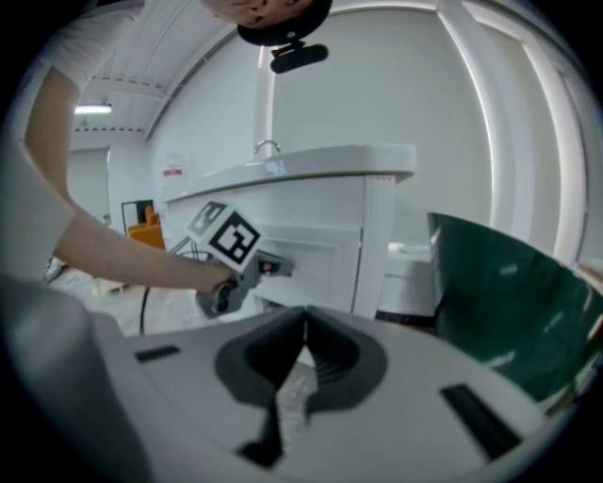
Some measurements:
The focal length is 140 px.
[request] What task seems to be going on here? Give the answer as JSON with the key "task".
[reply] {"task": "a person using a hand-held gripper near a white cabinet"}
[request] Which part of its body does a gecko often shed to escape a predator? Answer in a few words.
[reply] Its tail.
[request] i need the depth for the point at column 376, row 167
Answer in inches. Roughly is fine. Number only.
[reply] 8
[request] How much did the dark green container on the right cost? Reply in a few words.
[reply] Can't tell from the photo.
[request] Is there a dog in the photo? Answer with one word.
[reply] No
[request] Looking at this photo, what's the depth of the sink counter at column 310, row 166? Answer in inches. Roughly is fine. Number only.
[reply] 9
